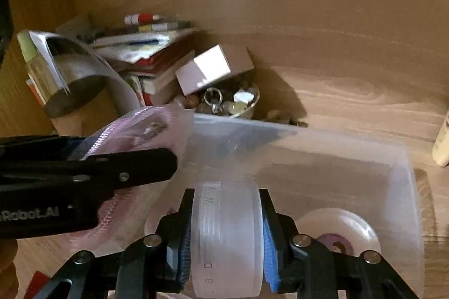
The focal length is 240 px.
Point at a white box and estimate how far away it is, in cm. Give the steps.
Location: (224, 61)
Edges: (206, 50), (219, 80)
Size in pixels = sqrt((219 - 206)**2 + (80 - 50)**2) = 33 px
Actual size ~ 3.6 cm
Distance from the camera = focal length * actual size / size in pixels = 240 * 3.6 / 33 = 26.2 cm
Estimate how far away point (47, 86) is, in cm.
25.7
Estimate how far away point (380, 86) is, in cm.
24.2
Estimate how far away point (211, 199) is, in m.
0.101
